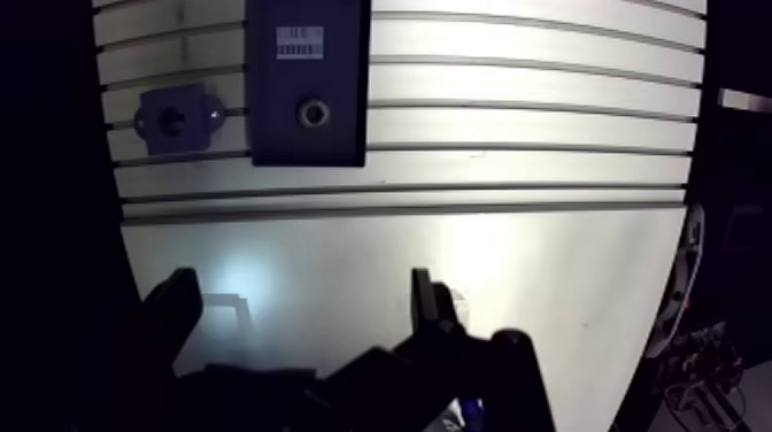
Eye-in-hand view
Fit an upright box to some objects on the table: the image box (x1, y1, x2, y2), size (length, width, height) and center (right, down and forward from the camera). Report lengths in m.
- purple plastic mounting bracket: [133, 84, 225, 155]; [0.118, 0.075, 0.024]; [-0.239, -0.113, 0.457] m

